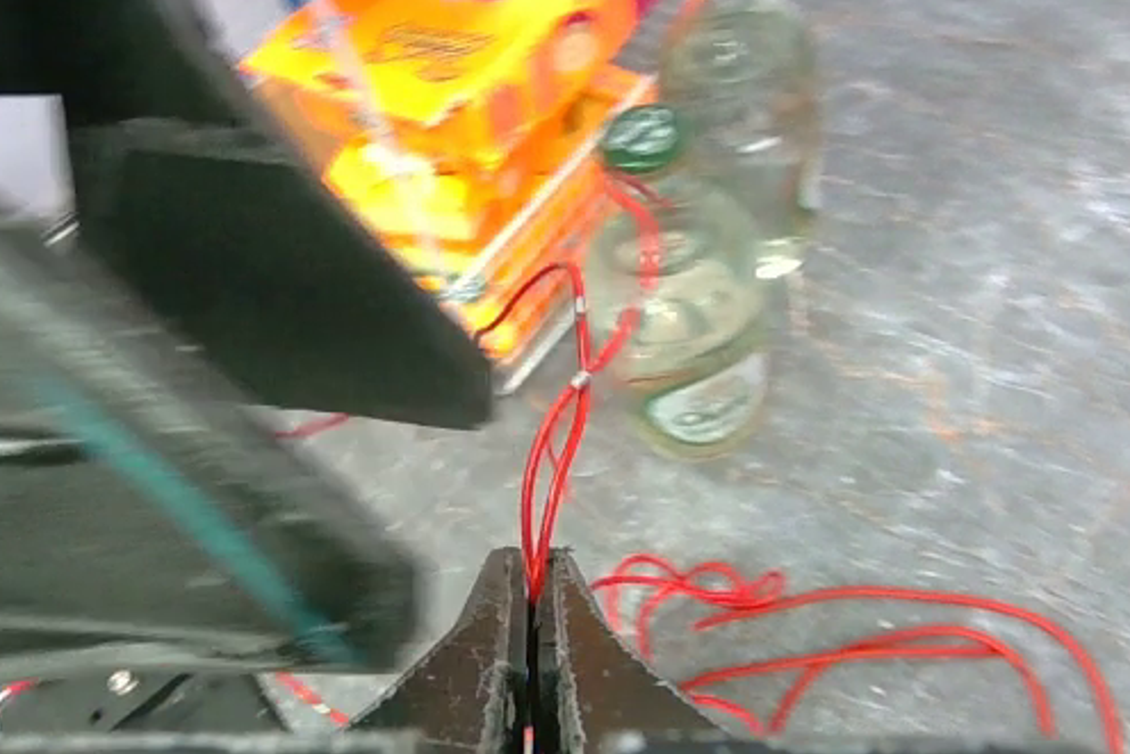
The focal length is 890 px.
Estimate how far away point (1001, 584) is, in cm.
34.0
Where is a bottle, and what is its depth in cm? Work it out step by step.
Pixel: (693, 370)
Endpoints: (586, 288), (754, 274)
Apparent size = sqrt((754 - 586)^2 + (288 - 274)^2) = 169 px
Actual size: about 5.8 cm
Depth = focal length * actual size / apparent size = 890 * 5.8 / 169 = 30.5 cm
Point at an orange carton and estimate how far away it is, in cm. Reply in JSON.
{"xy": [481, 23], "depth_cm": 33.3}
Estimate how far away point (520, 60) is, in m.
0.325
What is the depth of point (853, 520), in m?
0.366
